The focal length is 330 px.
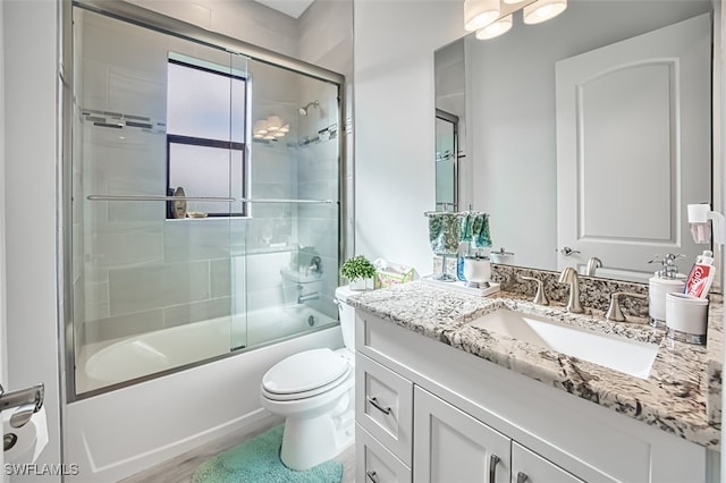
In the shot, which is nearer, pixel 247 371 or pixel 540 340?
pixel 540 340

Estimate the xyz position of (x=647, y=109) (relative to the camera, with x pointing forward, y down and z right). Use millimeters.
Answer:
(959, -387, 832)

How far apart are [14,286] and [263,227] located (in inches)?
58.0

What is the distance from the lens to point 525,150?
4.09ft

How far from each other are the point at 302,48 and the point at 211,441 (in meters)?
2.71

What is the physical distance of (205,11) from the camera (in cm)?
217

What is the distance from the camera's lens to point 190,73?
224cm

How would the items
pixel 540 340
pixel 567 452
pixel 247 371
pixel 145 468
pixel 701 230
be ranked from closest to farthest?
pixel 567 452
pixel 701 230
pixel 540 340
pixel 145 468
pixel 247 371

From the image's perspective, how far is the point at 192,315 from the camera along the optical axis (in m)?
2.28

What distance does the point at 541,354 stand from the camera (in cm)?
72

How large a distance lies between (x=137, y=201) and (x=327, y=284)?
133 cm

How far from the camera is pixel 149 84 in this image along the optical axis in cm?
210

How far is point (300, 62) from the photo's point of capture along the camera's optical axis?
2.20m

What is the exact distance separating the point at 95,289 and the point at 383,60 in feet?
7.00

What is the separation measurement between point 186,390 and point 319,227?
1324 mm

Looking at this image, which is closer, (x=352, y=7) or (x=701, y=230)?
(x=701, y=230)

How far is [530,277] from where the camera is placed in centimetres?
123

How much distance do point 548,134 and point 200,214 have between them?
2131 mm

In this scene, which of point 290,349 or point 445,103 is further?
point 290,349

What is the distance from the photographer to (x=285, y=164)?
2.62 metres

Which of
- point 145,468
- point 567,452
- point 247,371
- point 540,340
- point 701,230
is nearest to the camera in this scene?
point 567,452

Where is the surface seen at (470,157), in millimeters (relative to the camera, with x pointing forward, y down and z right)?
(1434, -370, 469)

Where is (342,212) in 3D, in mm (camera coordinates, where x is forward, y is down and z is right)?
(2266, -200, -145)
